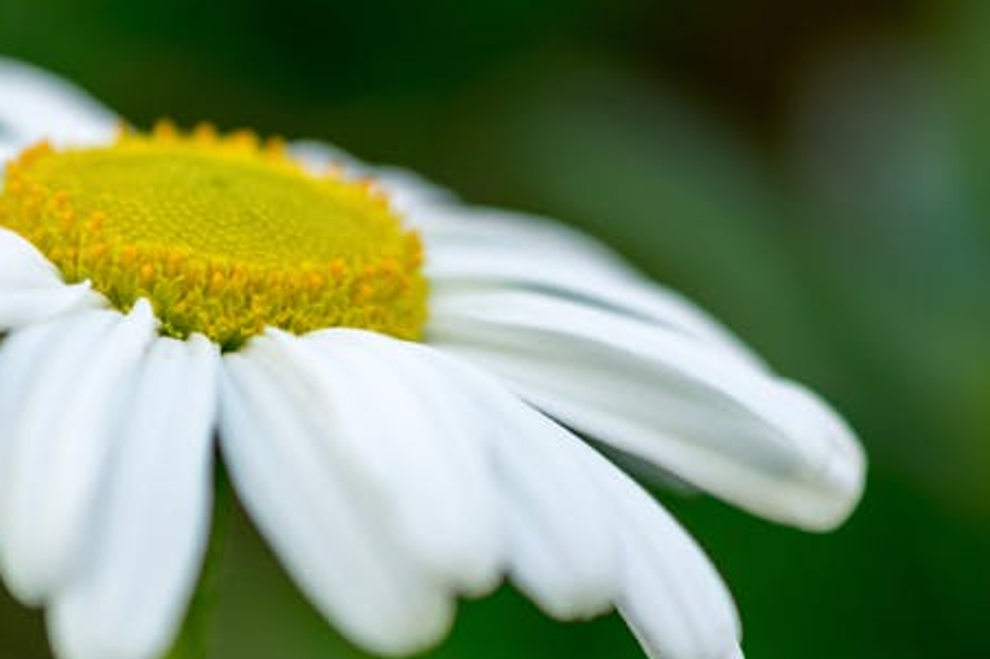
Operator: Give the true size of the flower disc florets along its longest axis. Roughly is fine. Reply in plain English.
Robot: Around 2 centimetres, longest side.
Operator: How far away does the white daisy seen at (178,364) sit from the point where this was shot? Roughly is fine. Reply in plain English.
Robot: Roughly 15 centimetres.
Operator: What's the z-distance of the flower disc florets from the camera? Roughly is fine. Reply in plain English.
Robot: It's about 16 centimetres away.
